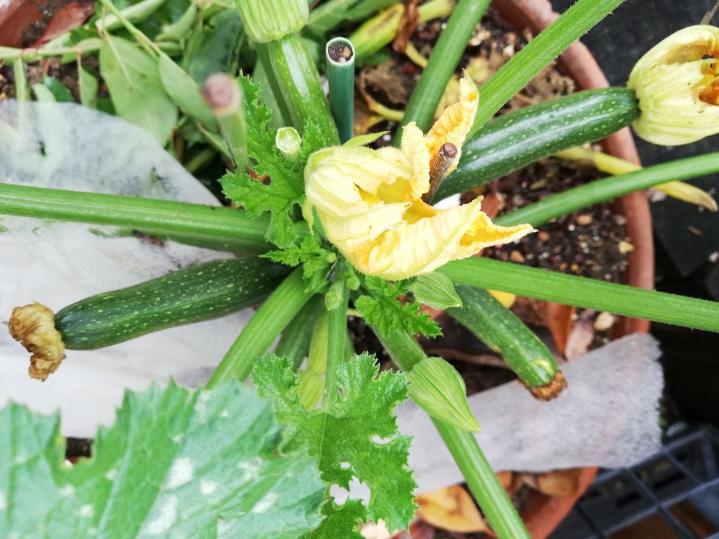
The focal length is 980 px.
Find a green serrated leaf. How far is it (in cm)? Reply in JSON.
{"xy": [349, 438], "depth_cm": 51.8}
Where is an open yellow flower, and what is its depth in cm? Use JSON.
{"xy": [395, 202], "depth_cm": 45.8}
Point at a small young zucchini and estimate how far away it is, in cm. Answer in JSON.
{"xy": [142, 308], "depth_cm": 57.3}
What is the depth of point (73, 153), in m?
0.65
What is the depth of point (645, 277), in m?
0.73
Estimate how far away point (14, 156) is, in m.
0.65
